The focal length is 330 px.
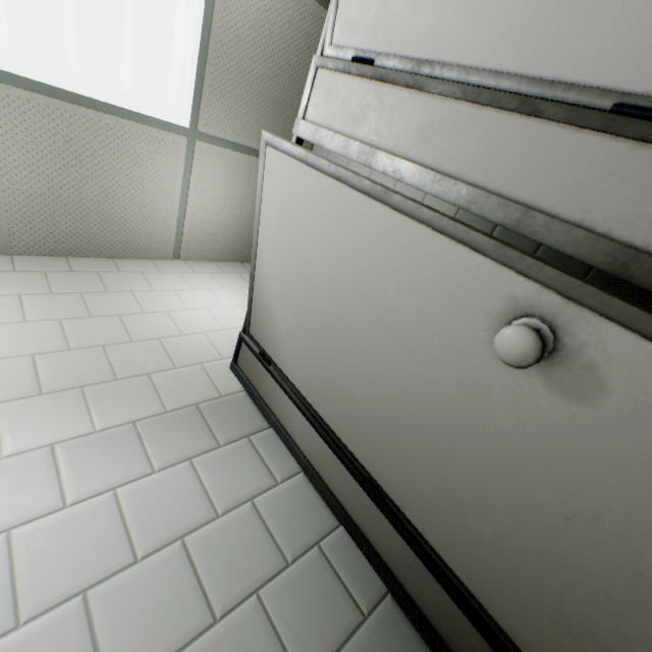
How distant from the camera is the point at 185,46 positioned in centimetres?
185

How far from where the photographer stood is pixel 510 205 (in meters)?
0.69

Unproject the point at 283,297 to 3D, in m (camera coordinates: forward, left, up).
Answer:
(1.21, 0.16, 0.10)

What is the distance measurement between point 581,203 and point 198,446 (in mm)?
1398

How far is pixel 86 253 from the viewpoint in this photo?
2131 millimetres

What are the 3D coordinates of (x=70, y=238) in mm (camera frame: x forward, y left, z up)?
(2033, 1592, 543)

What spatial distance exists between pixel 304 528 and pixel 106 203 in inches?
85.2

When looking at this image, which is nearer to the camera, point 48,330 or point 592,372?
point 592,372

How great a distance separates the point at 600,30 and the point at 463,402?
73 centimetres

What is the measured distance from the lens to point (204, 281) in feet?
7.93

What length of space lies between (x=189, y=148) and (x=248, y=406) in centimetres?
177

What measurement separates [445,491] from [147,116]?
242 cm

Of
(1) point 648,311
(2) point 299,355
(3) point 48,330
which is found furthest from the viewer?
(3) point 48,330

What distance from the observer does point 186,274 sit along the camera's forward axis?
2.42 m

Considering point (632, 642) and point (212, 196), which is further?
point (212, 196)

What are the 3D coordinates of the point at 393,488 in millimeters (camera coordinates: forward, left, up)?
(997, -207, -497)

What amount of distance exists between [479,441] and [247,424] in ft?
3.40

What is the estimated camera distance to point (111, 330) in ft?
5.48

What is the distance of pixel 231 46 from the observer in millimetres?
1984

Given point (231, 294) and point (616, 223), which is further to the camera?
point (231, 294)

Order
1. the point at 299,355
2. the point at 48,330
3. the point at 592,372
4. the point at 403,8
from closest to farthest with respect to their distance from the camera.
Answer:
the point at 592,372
the point at 403,8
the point at 299,355
the point at 48,330

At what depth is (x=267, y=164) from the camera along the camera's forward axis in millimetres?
1074

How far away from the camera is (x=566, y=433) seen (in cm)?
59
